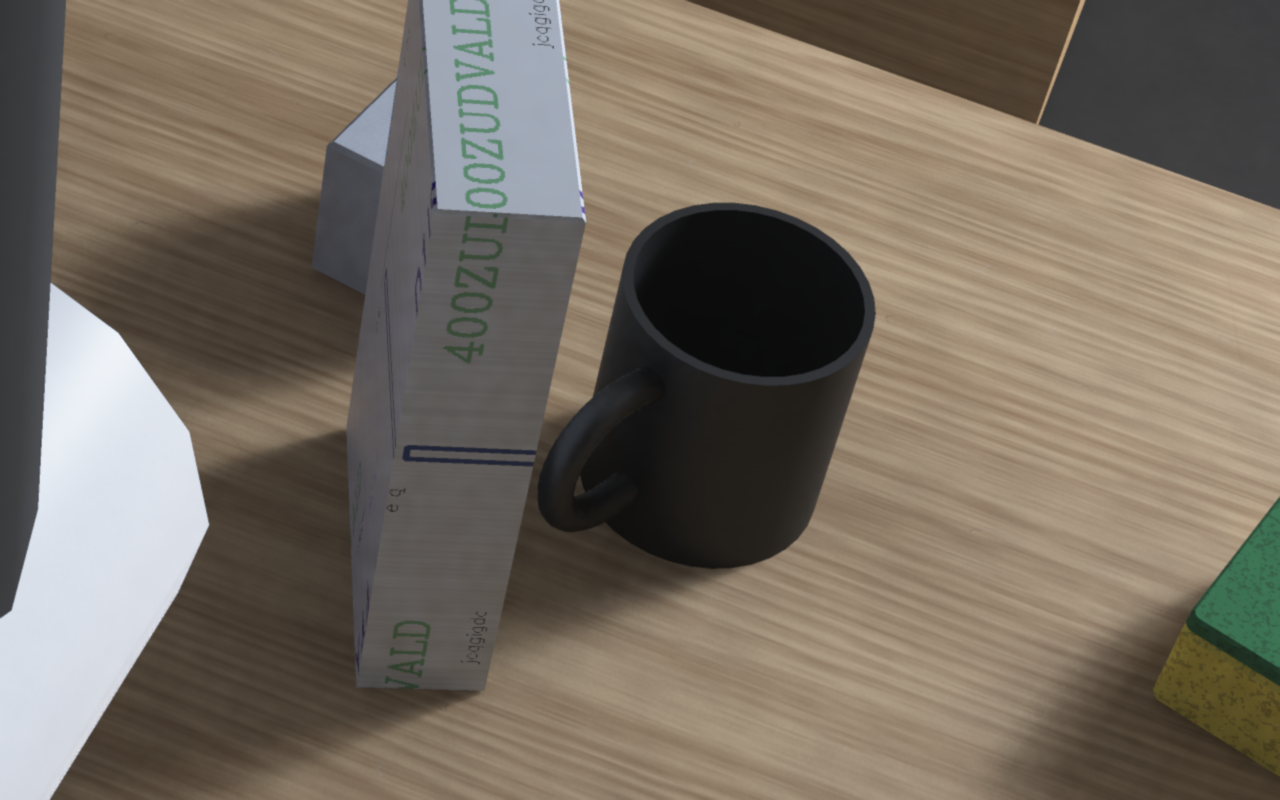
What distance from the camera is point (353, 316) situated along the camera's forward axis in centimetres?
85.4

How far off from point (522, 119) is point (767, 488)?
0.548 feet

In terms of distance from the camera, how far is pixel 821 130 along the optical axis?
950 millimetres

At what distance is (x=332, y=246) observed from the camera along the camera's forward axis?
2.798 ft

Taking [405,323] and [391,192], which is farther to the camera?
[391,192]

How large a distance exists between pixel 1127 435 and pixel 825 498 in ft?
0.342

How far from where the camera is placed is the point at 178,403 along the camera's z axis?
0.818 metres

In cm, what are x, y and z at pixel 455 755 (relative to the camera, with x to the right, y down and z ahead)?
(-4.8, 9.3, 75.1)

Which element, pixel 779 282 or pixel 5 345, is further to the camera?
pixel 779 282

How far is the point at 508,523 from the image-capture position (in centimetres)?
71.6

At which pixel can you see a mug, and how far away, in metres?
(703, 425), 0.769 metres

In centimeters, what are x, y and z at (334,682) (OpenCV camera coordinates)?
(-8.1, 7.5, 76.0)

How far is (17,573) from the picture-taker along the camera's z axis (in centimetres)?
48.5

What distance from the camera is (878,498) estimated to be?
840mm

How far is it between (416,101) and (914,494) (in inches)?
9.13

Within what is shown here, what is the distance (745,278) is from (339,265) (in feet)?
0.411

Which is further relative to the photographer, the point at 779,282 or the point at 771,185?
the point at 771,185

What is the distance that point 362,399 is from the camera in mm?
779
